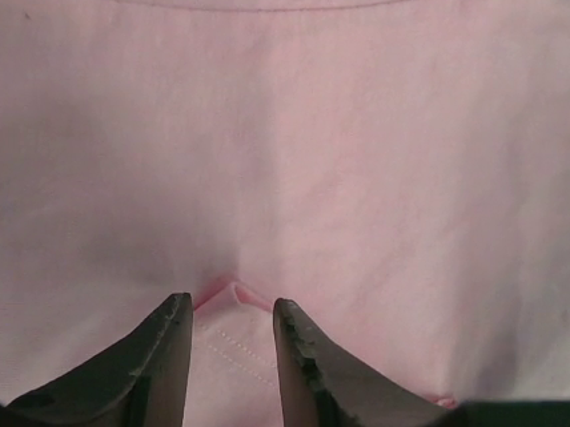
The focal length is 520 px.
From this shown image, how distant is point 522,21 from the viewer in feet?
0.67

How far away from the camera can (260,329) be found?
176mm

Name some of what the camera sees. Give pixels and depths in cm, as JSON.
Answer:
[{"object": "pink fabric", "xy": [211, 119], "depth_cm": 15.2}]

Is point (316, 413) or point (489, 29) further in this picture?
point (489, 29)

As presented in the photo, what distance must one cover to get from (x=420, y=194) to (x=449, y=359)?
0.262 ft

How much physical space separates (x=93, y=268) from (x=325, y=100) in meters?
0.09

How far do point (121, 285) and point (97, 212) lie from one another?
0.076ft

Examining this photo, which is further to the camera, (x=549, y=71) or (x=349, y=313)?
(x=549, y=71)

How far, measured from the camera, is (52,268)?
5.43 inches

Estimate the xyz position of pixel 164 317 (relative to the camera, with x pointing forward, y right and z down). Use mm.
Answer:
(118, -28, 24)

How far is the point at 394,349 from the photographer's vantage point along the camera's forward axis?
0.21 meters

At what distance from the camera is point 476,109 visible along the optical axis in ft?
0.67

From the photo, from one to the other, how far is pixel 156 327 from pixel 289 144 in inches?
3.11

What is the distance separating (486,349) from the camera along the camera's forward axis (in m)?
0.24

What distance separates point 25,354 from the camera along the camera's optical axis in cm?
13.9

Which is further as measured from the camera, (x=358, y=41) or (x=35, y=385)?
(x=358, y=41)

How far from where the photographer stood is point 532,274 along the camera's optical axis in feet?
0.80

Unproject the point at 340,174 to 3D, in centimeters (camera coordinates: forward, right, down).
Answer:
(17.9, 1.8, -1.3)
